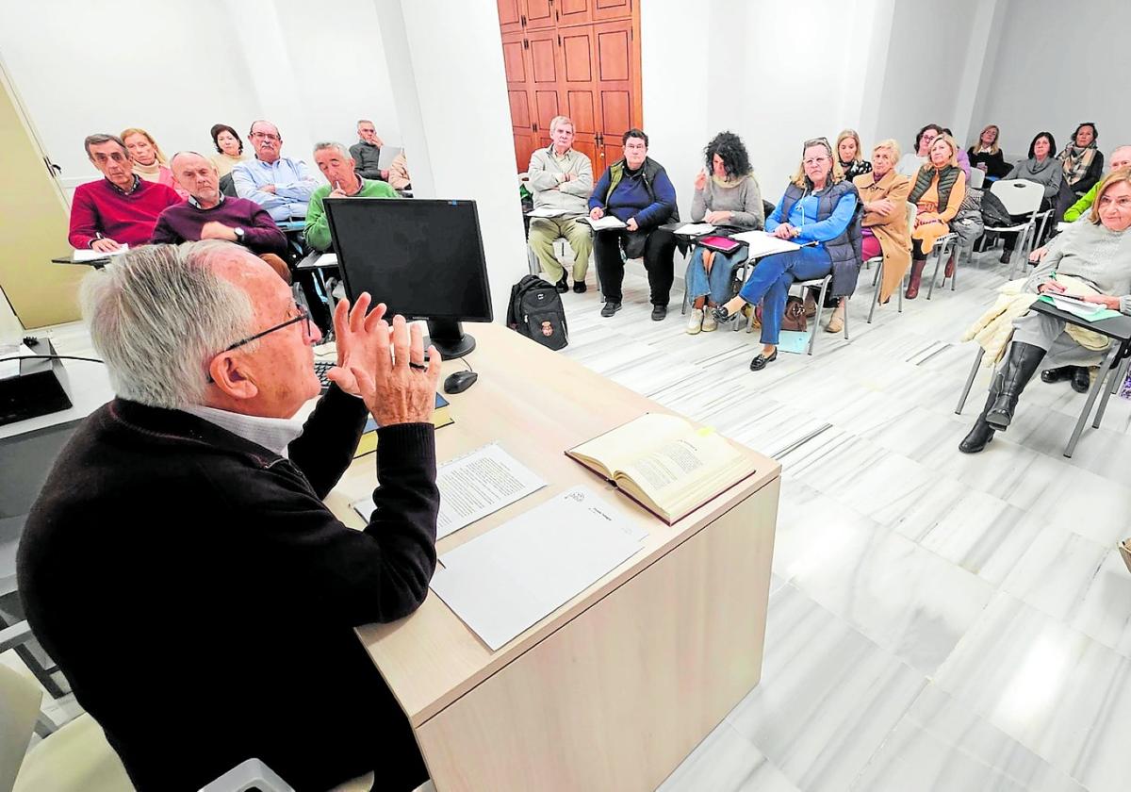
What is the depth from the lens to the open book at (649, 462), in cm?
114.9
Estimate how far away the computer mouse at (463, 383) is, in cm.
159.8
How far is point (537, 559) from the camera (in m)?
0.970
